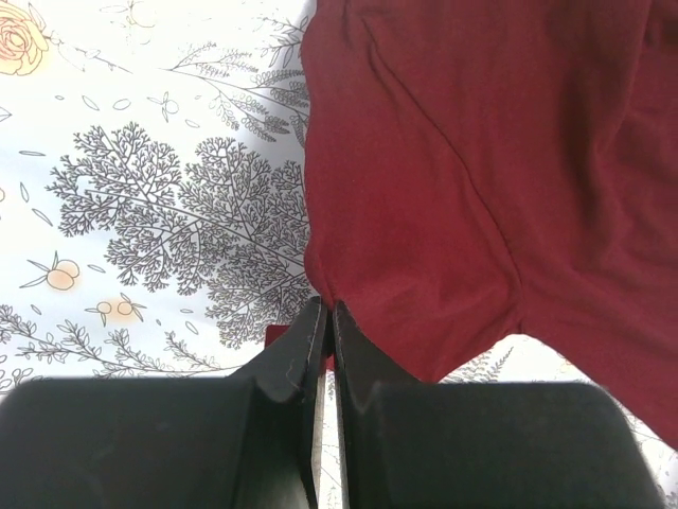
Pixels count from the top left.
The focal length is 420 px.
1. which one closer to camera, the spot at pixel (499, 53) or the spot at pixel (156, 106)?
spot at pixel (156, 106)
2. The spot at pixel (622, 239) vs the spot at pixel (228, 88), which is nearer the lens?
spot at pixel (228, 88)
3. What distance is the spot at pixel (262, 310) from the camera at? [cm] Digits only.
22.0
